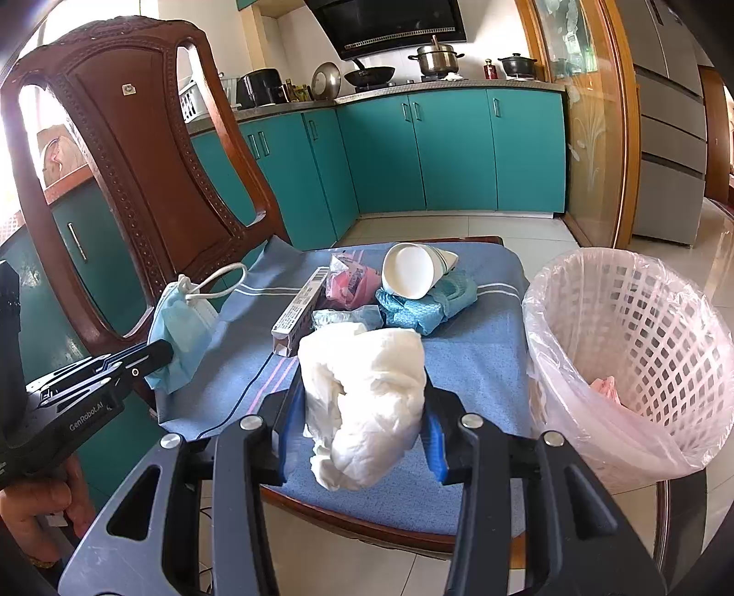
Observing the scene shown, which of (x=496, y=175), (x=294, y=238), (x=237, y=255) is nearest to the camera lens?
(x=237, y=255)

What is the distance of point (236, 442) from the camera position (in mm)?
63

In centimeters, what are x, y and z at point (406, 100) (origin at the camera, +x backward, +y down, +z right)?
(-119.8, -102.8, 22.3)

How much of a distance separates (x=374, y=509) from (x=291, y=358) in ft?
0.630

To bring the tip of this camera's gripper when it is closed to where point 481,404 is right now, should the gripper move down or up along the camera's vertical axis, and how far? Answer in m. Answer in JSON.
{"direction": "down", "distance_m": 0.050}

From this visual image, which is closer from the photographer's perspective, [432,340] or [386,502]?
[386,502]

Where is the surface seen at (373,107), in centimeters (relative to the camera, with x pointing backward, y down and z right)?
(-127.4, -102.1, 5.3)

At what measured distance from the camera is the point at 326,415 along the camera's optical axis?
97mm

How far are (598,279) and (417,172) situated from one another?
4.469 feet

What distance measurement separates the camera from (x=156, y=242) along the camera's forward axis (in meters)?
0.293

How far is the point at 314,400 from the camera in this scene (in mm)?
99

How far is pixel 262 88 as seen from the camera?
1.095 metres

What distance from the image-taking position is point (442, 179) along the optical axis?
1.422 m

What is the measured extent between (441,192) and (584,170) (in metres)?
0.817

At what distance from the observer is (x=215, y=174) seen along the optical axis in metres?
0.699

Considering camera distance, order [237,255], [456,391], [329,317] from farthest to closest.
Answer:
[237,255] > [329,317] > [456,391]

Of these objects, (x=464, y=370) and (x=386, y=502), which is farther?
(x=464, y=370)

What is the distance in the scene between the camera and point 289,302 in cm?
40.2

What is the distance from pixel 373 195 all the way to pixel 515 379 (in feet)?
5.116

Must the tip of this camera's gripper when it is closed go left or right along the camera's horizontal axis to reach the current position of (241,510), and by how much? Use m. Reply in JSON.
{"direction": "left", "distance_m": 0.026}

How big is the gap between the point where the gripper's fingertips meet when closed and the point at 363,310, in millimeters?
145

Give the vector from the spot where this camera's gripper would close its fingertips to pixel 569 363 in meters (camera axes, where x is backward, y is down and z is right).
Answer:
(-0.021, 0.008, 0.139)

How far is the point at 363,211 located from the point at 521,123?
3.569 ft

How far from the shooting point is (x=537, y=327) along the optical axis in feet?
0.616

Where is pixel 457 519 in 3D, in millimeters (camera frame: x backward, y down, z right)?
(-133, 144, 61)

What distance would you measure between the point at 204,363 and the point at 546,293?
406 millimetres

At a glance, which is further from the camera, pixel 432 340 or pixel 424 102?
pixel 424 102
